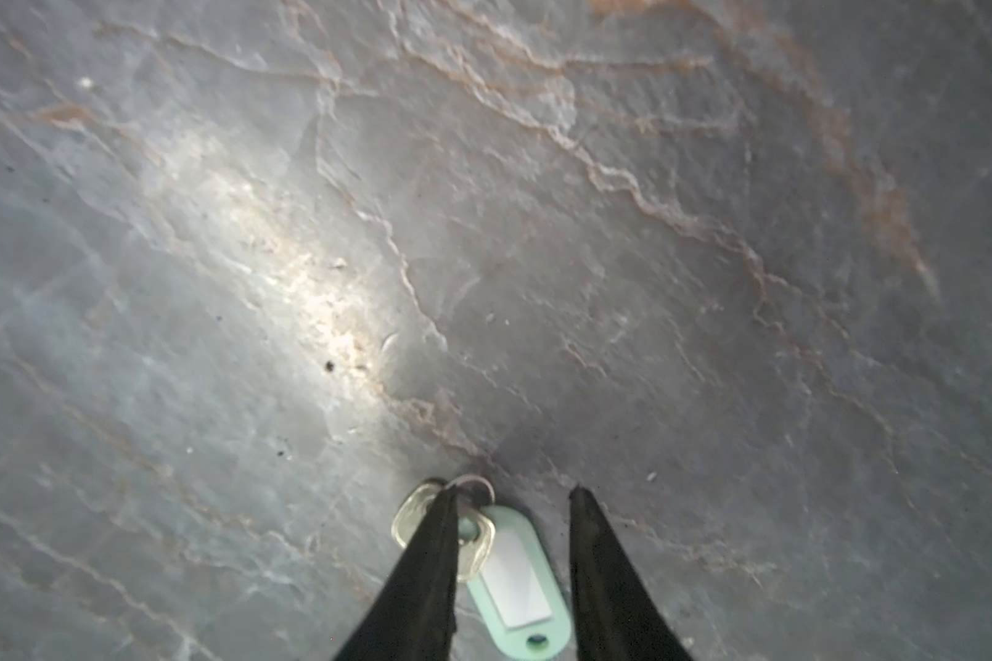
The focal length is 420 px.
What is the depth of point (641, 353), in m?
0.10
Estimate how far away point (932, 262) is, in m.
0.10
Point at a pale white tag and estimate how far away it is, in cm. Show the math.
Pixel: (508, 574)
Edges: (486, 589), (533, 569)
Size in the image = √((533 − 486)² + (589 − 569)²) = 51 px
Actual size ≈ 1.4 cm
Depth = focal length × actual size ÷ size in the image = 420 × 1.4 ÷ 51 = 11.5 cm
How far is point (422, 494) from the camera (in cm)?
10.6
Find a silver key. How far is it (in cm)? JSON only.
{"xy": [475, 526], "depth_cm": 10.7}
